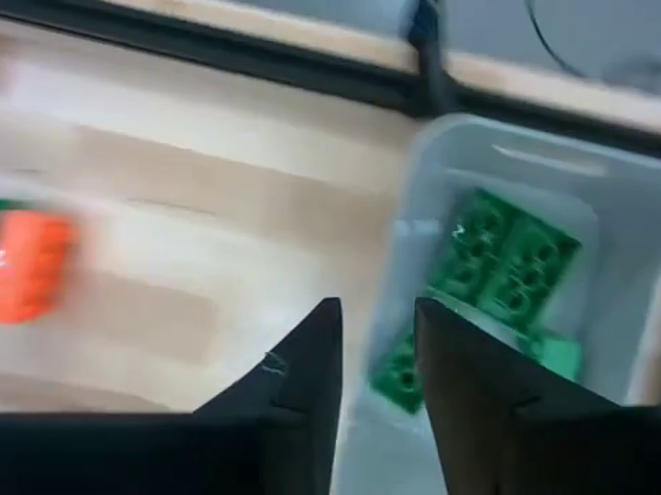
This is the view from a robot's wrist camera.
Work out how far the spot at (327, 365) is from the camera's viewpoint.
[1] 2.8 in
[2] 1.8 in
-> [1] 2.8 in
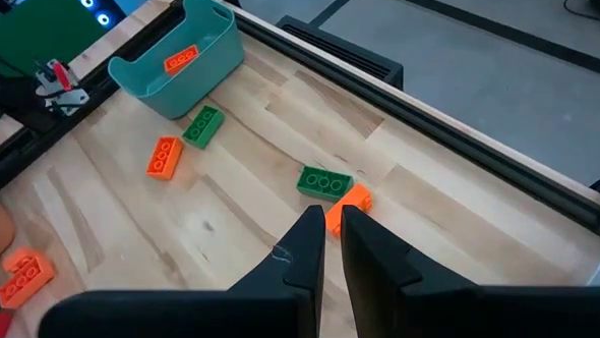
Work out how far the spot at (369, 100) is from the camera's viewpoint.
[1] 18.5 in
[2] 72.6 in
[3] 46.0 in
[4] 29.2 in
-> [1] 18.5 in
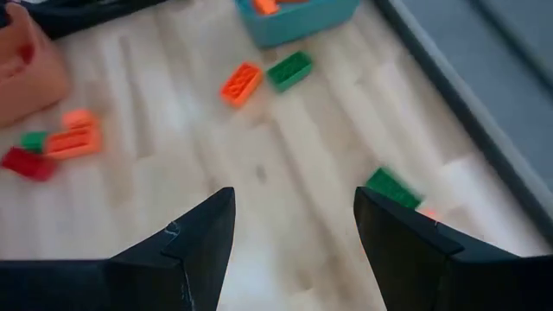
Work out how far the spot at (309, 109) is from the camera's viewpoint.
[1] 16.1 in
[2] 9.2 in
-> [1] 16.1 in
